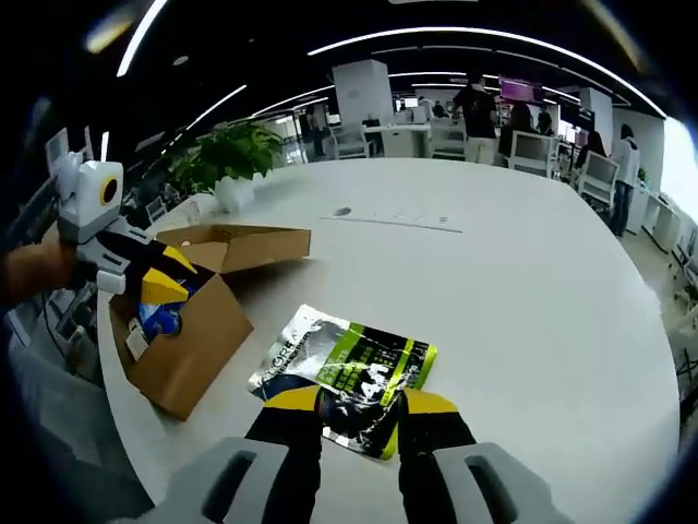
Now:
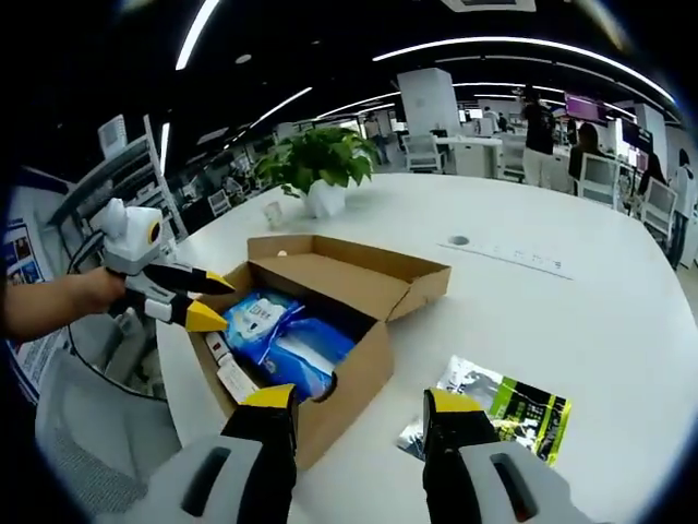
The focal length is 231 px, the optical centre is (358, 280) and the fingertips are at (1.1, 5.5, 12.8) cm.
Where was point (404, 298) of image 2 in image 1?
[228, 252]
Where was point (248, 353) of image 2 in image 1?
[148, 321]
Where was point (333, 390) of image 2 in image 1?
[180, 330]
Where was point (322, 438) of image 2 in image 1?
[185, 381]
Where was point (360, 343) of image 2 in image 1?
[199, 291]
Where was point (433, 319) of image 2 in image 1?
[295, 278]
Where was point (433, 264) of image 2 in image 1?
[288, 229]
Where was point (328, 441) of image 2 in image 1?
[199, 391]
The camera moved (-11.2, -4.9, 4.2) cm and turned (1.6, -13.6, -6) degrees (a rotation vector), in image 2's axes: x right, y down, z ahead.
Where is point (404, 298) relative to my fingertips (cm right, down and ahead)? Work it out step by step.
In image 1: (228, 252)
Lens distortion: too large to triangulate
Depth by eye ≈ 19.7 cm
Right of the camera = (x - centre x) · depth / focal length = (404 - 358) · 19.7 / 231 = 3.9 cm
Down from the camera = (y - centre y) · depth / focal length = (298 - 280) · 19.7 / 231 = 1.5 cm
From the fingertips = (right, down, depth) - fingertips = (3.9, 1.5, 19.7) - (1.1, 5.5, 12.8) = (2.8, -4.0, 6.9) cm
If I closed now, would that point be between the fingertips? no
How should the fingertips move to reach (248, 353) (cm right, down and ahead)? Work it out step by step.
In image 1: (148, 321)
Lens distortion: noticeable, but triangulation still works here
Without the rotation = (148, 321) rotated by (-1.6, 13.6, 6) degrees = (228, 304)
Shift in y = 304 - 353 = -49 px
Pixels from centre = 304 - 280 = 24 px
Depth = (focal length · move down - pixels from centre · move ahead) / shift = (231 · (-4.9) - 24 · 4.2) / (-49) = (-1131.9 - 100.8) / (-49) = -1232.7 / (-49) = 25.2 cm
Right of the camera ≈ -13.7 cm
Down from the camera ≈ 8.9 cm
From the fingertips = (right, down, depth) - fingertips = (-13.7, 8.9, 25.2) - (1.1, 5.5, 12.8) = (-14.8, 3.4, 12.4) cm
If I closed now, would that point be between the fingertips? no
